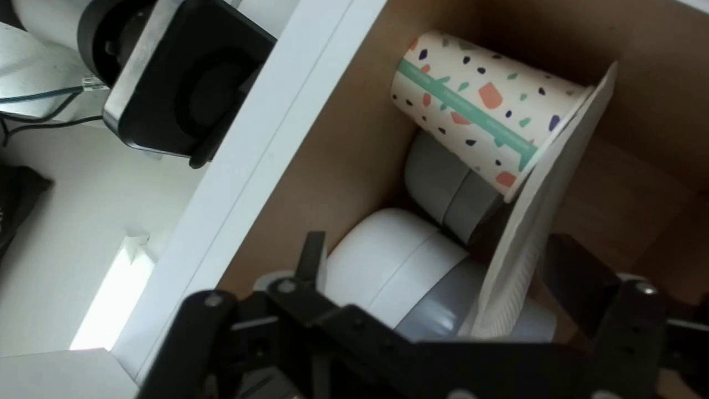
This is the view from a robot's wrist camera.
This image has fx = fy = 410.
<question>Along the viewing direction, how far away is the spot at pixel (87, 21), in inches? Just the number.</question>
<answer>17.3</answer>
<question>Am I right that the white bowl seen at (380, 257) is closer to the camera than the spot at pixel (301, 94), or not? Answer yes or no.</question>
<answer>no</answer>
<question>As seen in the photo, which lies farther from the camera: the terrazzo-patterned cup seen at (487, 105) or the grey-blue bowl seen at (443, 296)?</question>
<answer>grey-blue bowl</answer>
<question>Quick check: how far is the white bowl seen at (380, 257) from the spot at pixel (235, 146), in inches? Just the number.</question>
<answer>7.2</answer>
<question>Give me the depth of the darker grey bowl seen at (443, 183). Answer in inches. Just the number.</question>
<answer>14.6</answer>
<question>Am I right that the spot at pixel (468, 53) is closer to the camera than the spot at pixel (240, 312), or not? Answer yes or no.</question>
<answer>no</answer>
<question>What's the camera depth reading for the spot at pixel (278, 265), in inches? Just the number.</question>
<answer>12.7</answer>
<question>Let me know the depth of the spot at pixel (40, 310). Answer in inches. Just the number.</question>
<answer>35.1</answer>
